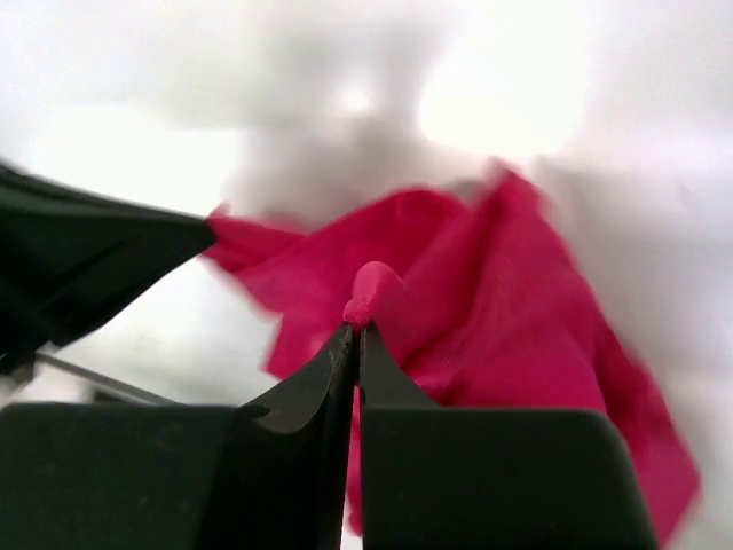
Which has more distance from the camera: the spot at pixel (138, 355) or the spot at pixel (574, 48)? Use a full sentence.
Comparing the spot at pixel (138, 355) and the spot at pixel (574, 48), the more distant object is the spot at pixel (138, 355).
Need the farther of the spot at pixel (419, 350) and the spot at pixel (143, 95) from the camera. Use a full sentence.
Of the pair the spot at pixel (419, 350) and the spot at pixel (143, 95), the one farther out is the spot at pixel (143, 95).
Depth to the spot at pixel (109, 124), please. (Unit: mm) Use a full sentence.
Seen from the camera, the spot at pixel (109, 124) lies at a depth of 396 mm.
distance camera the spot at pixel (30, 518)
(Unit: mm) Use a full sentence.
The camera is separated from the spot at pixel (30, 518) by 30 mm.
